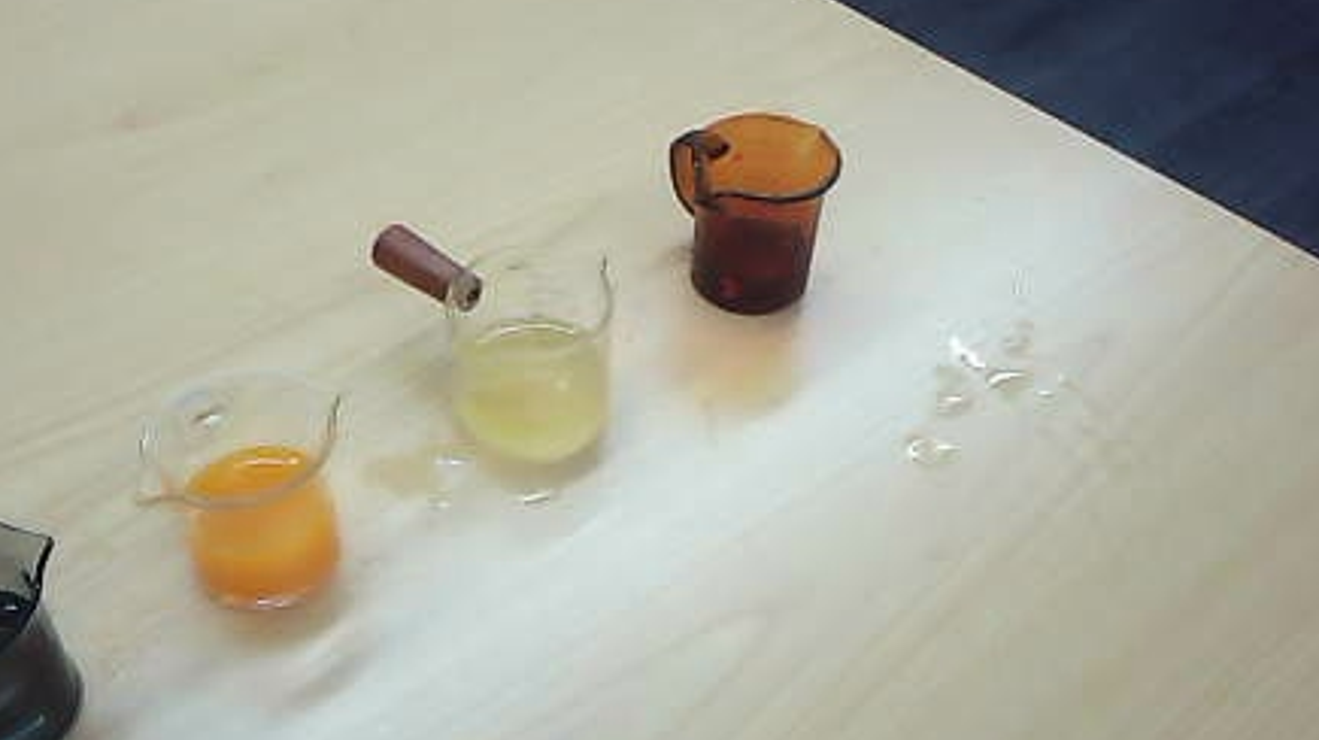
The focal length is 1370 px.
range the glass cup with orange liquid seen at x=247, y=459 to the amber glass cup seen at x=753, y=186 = 222 millimetres
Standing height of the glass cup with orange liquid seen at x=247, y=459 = 49 millimetres
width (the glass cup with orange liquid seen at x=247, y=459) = 59 millimetres
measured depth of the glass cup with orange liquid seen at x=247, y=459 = 457 millimetres
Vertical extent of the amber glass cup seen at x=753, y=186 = 62 millimetres
